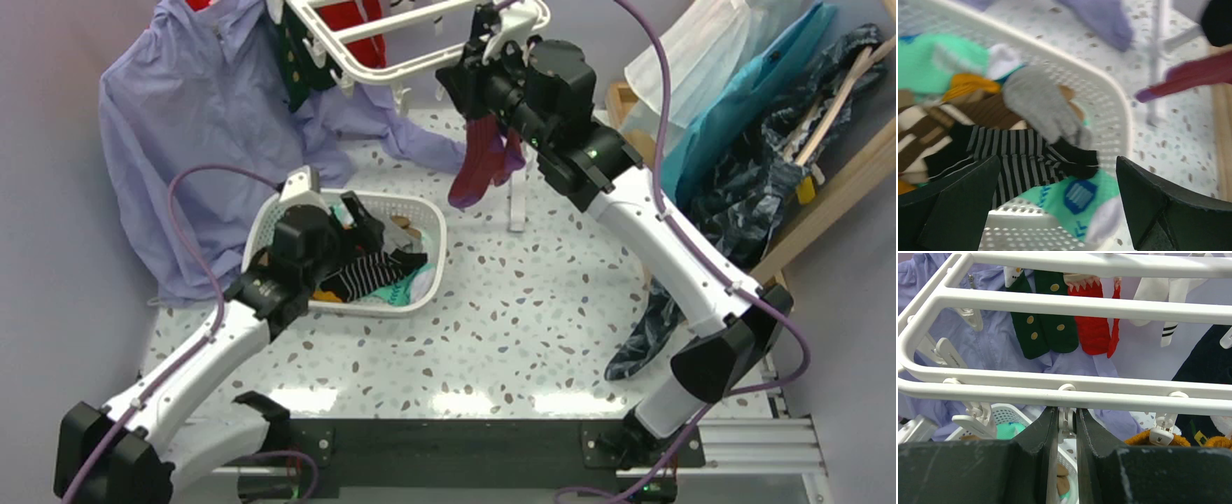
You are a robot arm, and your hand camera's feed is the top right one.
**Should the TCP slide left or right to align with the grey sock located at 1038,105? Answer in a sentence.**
Relative to the gripper, the grey sock located at 1038,105 is on the left.

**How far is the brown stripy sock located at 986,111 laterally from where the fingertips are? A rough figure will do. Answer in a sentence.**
The sideways correction needed to align the end effector with the brown stripy sock located at 986,111 is 0.09 metres to the left.

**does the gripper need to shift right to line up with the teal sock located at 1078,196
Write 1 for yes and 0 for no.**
1

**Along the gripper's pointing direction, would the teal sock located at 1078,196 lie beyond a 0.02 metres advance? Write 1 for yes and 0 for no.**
1

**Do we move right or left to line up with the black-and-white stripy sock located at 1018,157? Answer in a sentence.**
Horizontally, the black-and-white stripy sock located at 1018,157 is offset from the gripper to the left.

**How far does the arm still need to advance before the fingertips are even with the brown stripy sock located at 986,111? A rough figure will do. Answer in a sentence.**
The fingertips would draw even with the brown stripy sock located at 986,111 after a forward move of 0.10 metres.

